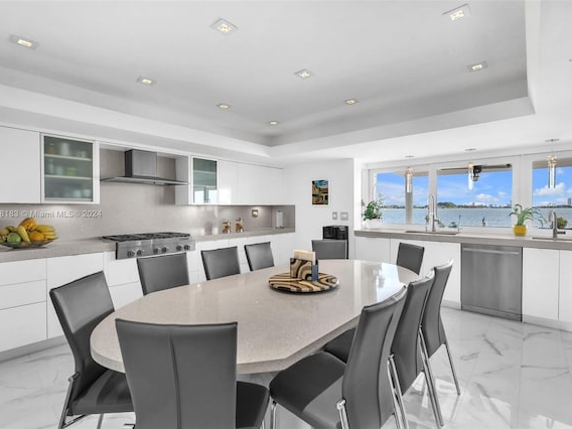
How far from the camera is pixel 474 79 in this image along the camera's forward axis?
2872 mm

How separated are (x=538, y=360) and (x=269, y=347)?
275cm

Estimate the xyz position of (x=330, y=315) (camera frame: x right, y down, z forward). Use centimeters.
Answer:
(22, 50, 162)

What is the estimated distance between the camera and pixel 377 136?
3.75m

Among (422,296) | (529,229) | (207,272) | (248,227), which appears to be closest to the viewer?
(422,296)

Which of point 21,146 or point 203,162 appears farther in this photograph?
point 203,162

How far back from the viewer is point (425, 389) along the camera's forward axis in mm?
2320

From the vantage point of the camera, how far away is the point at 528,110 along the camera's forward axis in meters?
2.68

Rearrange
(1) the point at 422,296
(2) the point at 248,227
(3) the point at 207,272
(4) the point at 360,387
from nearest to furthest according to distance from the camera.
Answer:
(4) the point at 360,387 → (1) the point at 422,296 → (3) the point at 207,272 → (2) the point at 248,227

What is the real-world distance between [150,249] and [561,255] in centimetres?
445

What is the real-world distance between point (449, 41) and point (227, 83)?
6.11 feet

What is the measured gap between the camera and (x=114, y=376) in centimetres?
160

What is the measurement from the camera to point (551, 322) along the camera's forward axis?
3454 millimetres

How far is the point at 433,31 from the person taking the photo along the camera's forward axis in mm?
2142

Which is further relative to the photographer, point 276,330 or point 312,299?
point 312,299

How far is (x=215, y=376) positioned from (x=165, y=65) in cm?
250

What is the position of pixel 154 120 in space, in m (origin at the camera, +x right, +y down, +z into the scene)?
(-1.40, -1.00, 3.54)

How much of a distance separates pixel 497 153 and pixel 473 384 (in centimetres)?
310

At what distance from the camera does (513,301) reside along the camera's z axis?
3.69 metres

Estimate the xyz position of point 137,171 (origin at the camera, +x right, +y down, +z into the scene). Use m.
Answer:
(-1.73, -0.50, 3.89)

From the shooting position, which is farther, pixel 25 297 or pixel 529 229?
pixel 529 229

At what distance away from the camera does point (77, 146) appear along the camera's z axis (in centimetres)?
342

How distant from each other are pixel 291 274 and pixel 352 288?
449mm
